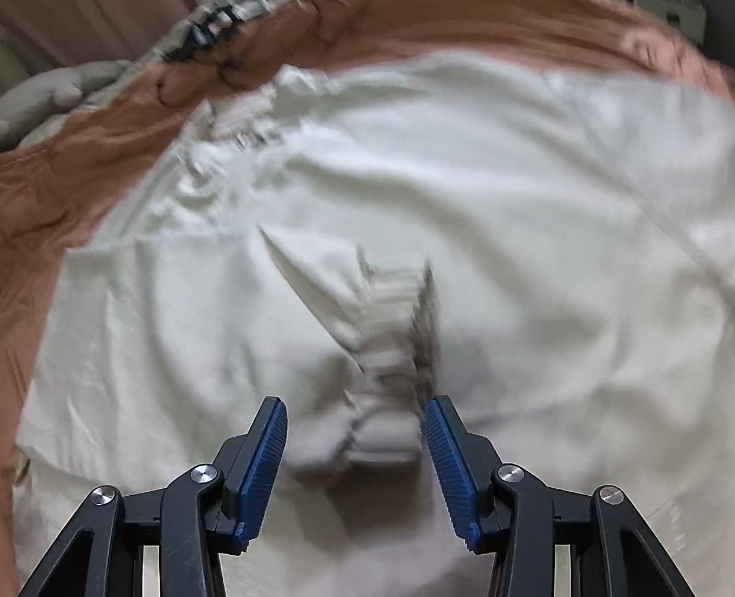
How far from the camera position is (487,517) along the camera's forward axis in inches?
2.64

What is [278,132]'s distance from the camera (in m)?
0.342

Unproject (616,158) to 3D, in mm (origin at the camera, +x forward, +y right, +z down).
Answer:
(212, 193, -110)

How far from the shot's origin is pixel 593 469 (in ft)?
0.417

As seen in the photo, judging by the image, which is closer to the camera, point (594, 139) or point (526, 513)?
point (526, 513)

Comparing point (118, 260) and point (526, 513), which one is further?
point (118, 260)

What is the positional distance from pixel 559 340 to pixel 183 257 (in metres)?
0.297

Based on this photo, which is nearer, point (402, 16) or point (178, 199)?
point (178, 199)

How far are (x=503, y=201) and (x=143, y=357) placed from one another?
29.9 centimetres

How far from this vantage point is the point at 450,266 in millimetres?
212

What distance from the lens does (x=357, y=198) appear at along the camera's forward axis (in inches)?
10.35

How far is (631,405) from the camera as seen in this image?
0.136 m

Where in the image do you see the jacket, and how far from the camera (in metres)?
(466, 177), 0.242 metres

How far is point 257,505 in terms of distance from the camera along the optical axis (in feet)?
0.244

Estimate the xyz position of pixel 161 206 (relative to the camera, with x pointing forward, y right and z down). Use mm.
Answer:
(339, -227, -104)

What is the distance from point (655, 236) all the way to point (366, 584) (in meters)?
0.259

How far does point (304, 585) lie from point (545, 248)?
0.231m

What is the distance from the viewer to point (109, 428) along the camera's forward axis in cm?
22.5
